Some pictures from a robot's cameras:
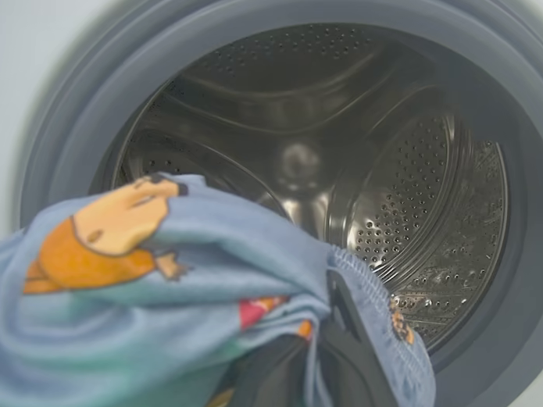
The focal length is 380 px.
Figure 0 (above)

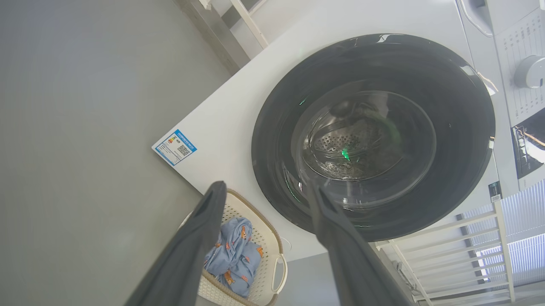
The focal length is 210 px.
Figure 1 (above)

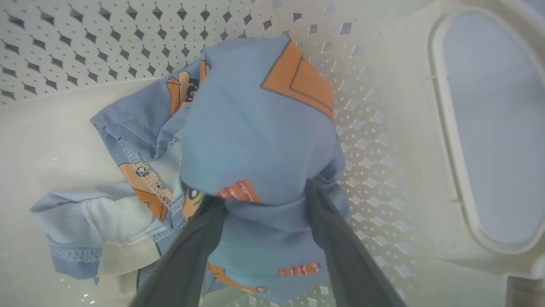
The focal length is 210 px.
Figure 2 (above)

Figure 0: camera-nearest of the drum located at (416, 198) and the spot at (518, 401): the spot at (518, 401)
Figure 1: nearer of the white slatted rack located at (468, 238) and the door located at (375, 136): the door
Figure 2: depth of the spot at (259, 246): 0.09 m
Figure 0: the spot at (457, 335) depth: 0.29 m
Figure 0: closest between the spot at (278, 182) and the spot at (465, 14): the spot at (465, 14)
